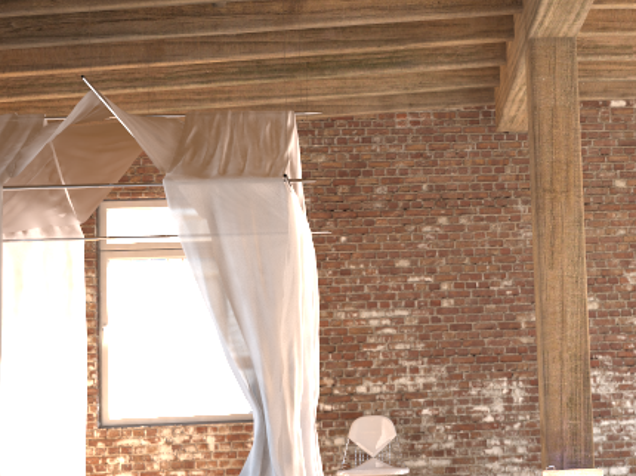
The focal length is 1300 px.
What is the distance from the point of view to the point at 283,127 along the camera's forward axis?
7745mm

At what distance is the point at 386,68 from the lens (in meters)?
9.40

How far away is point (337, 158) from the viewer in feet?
34.7

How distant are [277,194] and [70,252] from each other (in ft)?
7.67

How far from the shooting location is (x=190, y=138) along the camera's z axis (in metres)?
7.59

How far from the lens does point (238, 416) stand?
10.4 meters

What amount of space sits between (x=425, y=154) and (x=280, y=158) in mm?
3436

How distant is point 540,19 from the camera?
7.61m

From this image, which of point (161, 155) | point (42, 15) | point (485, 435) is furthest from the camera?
point (485, 435)

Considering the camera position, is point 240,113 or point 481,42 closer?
point 240,113

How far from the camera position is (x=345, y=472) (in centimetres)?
960

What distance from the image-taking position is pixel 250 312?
6.90 m

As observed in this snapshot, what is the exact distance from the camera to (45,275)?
880 centimetres

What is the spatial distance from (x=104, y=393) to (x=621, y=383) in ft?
13.4

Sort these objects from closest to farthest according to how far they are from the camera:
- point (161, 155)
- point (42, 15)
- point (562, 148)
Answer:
point (161, 155), point (562, 148), point (42, 15)

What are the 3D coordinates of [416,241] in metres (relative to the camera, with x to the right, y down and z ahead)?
(0.79, 0.03, 10.45)

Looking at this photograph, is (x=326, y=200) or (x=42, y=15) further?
(x=326, y=200)

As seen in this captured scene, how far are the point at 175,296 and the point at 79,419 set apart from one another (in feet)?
6.71

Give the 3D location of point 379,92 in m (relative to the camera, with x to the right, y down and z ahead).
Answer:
(0.47, -1.10, 9.98)

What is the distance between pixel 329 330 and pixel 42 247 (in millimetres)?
2506

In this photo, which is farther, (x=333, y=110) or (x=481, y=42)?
(x=333, y=110)

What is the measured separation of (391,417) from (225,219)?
3.76 metres

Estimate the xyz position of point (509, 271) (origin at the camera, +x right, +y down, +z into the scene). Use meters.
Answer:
(1.53, 0.26, 10.37)
